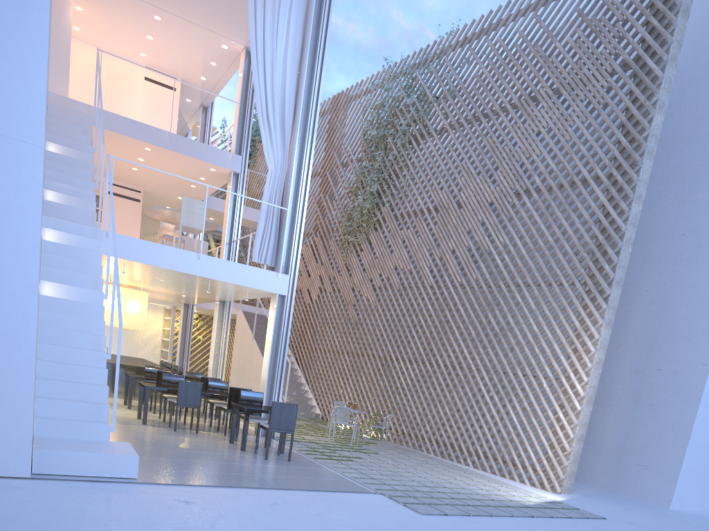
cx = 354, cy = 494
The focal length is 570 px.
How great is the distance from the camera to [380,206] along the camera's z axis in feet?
21.5

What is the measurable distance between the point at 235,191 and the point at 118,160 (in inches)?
56.4

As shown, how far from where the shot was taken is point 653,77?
161 inches

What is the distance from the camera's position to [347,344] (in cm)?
709

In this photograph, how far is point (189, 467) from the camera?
336 cm

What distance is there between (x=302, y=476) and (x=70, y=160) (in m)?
3.54

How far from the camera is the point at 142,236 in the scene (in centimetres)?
917

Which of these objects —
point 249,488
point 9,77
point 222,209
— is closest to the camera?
point 9,77

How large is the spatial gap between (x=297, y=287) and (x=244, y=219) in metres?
1.29

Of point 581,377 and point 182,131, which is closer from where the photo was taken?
point 581,377

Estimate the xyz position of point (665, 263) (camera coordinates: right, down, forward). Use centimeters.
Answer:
(271, -202, 496)

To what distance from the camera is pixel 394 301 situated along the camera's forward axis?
6345mm

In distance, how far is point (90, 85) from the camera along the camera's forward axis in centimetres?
640

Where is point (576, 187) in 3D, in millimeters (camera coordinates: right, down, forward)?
(1785, -2474, 4581)

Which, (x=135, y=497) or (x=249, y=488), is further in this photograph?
(x=249, y=488)

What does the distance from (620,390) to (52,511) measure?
4892mm

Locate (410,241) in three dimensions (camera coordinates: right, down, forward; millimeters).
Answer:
(599, -2720, 6126)

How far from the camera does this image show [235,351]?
8490 millimetres

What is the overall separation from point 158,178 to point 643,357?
581cm

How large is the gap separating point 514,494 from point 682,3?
11.8 feet

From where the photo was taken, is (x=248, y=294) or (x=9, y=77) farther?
(x=248, y=294)

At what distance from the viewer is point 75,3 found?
5.55 m

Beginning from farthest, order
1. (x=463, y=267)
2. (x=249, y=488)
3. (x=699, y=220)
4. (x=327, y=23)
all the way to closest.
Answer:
(x=463, y=267), (x=699, y=220), (x=327, y=23), (x=249, y=488)
